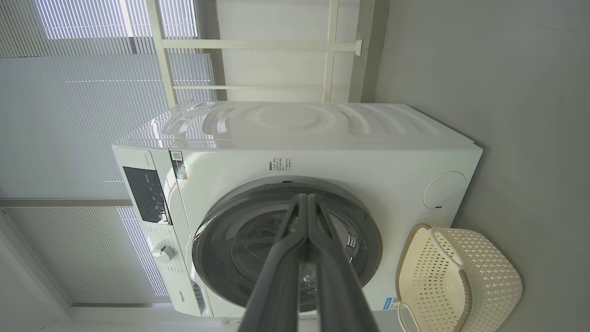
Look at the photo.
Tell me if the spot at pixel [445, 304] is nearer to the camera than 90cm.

yes

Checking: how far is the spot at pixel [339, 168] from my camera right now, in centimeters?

49.2cm

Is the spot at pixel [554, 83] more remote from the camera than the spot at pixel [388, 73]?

no

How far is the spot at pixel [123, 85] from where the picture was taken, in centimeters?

130.0cm

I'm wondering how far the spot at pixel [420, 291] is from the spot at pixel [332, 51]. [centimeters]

95.1cm

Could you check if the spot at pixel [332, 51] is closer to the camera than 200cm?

yes

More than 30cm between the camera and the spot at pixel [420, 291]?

yes

